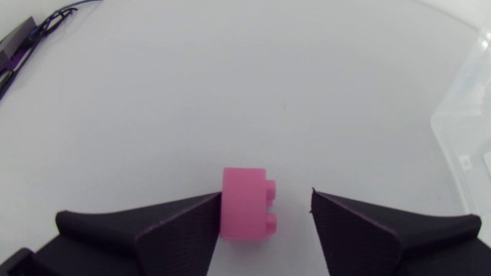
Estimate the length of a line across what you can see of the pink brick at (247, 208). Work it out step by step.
Real size ≈ 3.2 cm
Opposite edges: (247, 168), (247, 240)
Size in pixels = 240 - 168 = 72 px
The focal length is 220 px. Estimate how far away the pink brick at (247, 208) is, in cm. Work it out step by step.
Distance from the camera = focal length * real size / size in pixels = 220 * 3.2 / 72 = 9.8 cm
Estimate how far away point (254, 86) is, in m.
0.164
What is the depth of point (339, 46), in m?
0.201
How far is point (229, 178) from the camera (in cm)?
9.9
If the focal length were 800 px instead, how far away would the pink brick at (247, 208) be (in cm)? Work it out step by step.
Distance from the camera = focal length * real size / size in pixels = 800 * 3.2 / 72 = 35.6 cm
